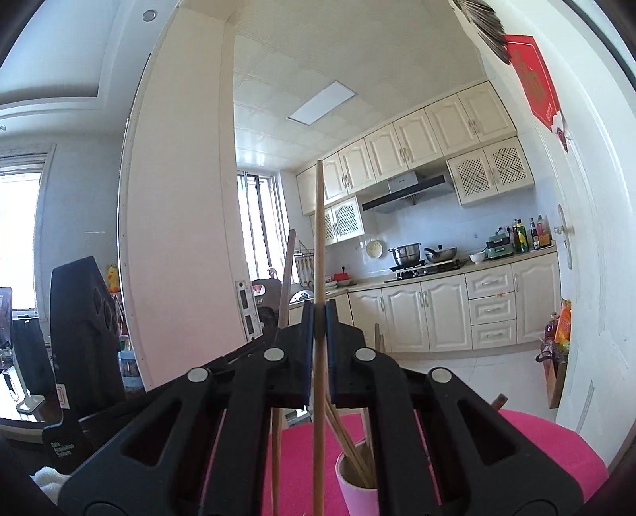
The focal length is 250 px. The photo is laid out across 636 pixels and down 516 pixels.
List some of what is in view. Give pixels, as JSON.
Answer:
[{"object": "box", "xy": [552, 384]}, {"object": "cup", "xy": [357, 495]}]

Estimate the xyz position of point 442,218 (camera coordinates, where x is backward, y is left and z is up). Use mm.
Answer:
(-2256, -1231, 272)

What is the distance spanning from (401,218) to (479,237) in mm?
891

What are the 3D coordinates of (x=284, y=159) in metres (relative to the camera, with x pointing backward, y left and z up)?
(-2.748, 0.416, 1.000)

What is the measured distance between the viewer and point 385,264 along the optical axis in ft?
9.03

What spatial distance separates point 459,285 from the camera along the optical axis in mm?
1732

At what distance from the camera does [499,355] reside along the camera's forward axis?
4.739 ft

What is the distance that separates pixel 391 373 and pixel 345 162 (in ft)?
9.03

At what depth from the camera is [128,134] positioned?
0.38m

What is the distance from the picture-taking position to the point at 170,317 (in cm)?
39.3

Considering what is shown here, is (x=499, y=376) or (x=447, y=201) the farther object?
(x=447, y=201)

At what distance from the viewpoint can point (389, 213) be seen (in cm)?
268.2

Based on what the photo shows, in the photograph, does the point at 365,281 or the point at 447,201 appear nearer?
the point at 447,201

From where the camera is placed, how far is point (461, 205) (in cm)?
210.2

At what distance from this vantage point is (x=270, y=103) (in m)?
1.71

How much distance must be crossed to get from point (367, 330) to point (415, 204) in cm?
140.1

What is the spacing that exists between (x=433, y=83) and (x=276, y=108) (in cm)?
138.8

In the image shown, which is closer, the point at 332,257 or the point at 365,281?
the point at 365,281
